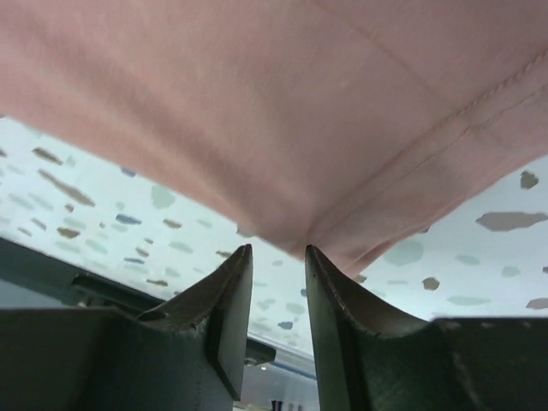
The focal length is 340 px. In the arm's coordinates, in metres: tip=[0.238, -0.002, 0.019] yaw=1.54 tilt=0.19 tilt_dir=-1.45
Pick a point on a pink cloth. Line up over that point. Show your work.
Pink cloth: at (334, 124)
Where the gripper would land: (282, 229)
Error right in the image: about 0.017 m
Error up in the image: about 0.060 m
Image right, in the arm's axes = (cos(yaw), sin(yaw)) = (cos(1.54), sin(1.54)) = (0.031, 1.000)
Image up, in the arm's axes = (-sin(yaw), cos(yaw)) = (-1.000, 0.031)
Move = error right * image right + error up * image up = 0.017 * (0.031, 1.000) + 0.060 * (-1.000, 0.031) = (-0.059, 0.019) m
Target = tip + move = (0.238, -0.002) + (-0.059, 0.019) = (0.179, 0.017) m
Length of the move = sqrt((-0.059)^2 + 0.019^2) = 0.062 m
Lined up already (within 0.02 m)? 0.062 >= 0.02, so no
